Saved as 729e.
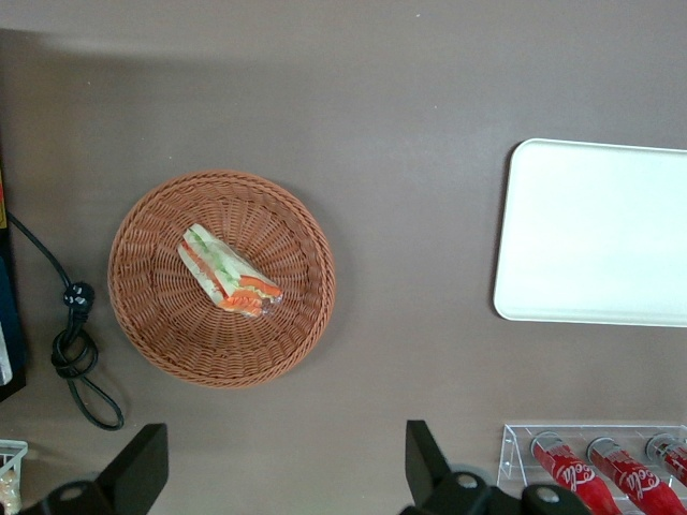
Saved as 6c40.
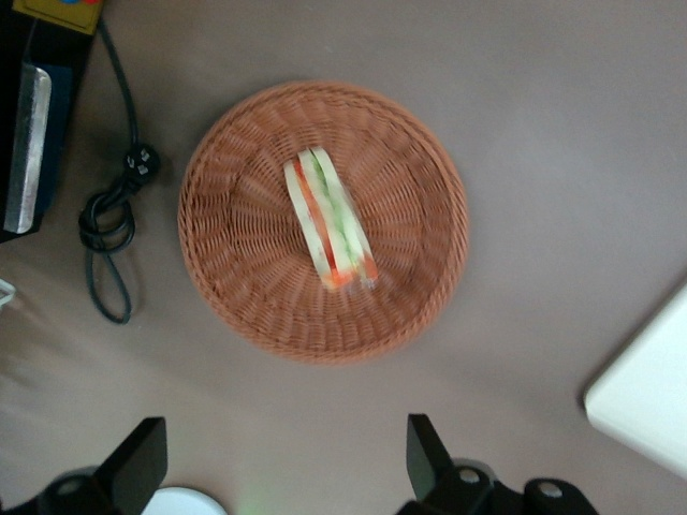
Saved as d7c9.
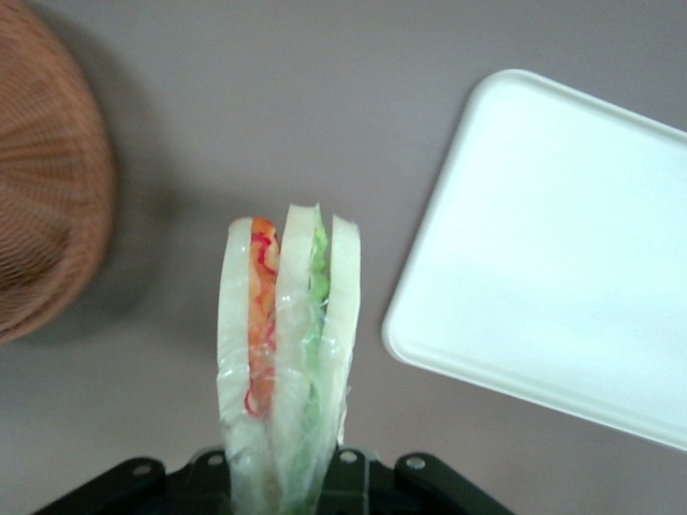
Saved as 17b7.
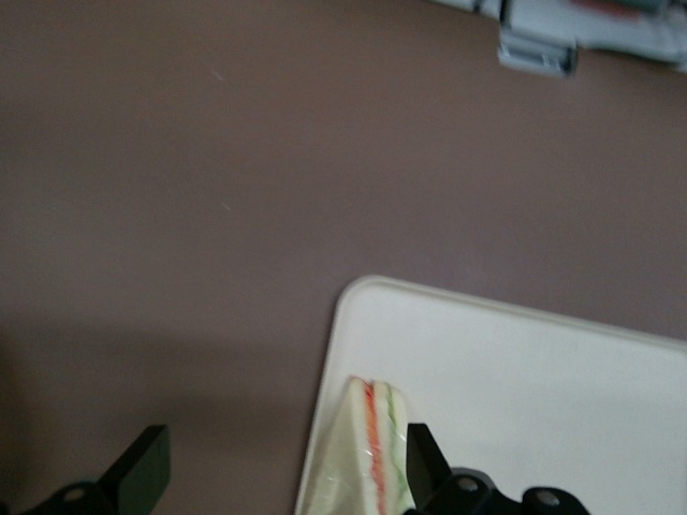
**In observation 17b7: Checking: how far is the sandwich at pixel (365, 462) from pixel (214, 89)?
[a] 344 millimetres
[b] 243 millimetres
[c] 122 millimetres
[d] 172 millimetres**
a

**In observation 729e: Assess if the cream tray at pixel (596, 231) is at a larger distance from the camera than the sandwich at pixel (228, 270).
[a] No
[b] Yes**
b

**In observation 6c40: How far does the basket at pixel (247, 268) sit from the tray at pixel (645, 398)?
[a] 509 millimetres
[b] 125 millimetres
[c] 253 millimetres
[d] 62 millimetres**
a

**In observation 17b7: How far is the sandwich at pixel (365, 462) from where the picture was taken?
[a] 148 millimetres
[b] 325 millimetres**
b

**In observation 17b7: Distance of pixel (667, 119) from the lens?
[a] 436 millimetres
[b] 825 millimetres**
a

